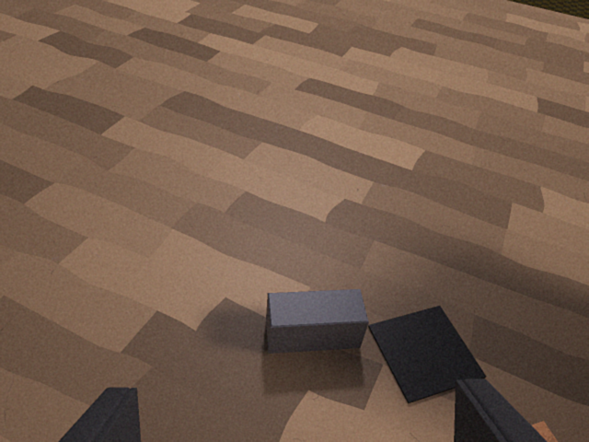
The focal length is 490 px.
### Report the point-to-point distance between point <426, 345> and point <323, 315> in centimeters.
8 cm

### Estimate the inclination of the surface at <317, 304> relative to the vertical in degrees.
90°

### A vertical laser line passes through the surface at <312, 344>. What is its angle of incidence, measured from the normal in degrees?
90°

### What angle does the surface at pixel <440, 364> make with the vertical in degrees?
90°

